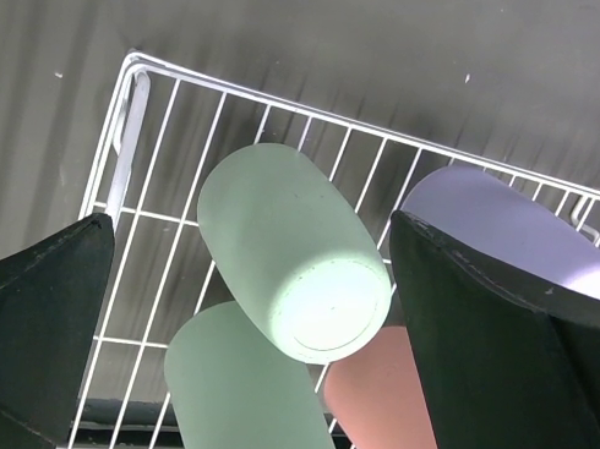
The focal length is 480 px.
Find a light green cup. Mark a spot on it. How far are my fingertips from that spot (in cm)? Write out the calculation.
Where the fingertips would meet: pixel (249, 224), depth ≈ 14.9 cm
Light green cup: pixel (298, 259), depth ≈ 18.0 cm
Forward = object depth − fingertip depth = 18.0 − 14.9 = 3.1 cm
Right of the fingertips ≈ 1.9 cm
Down from the fingertips ≈ 1.8 cm
Straight-line distance = √(forward² + right² + down²) = √(3.1² + 1.9² + 1.8²) = 4.1 cm
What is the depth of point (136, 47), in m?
0.283
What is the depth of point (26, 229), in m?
0.299
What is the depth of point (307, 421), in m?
0.231
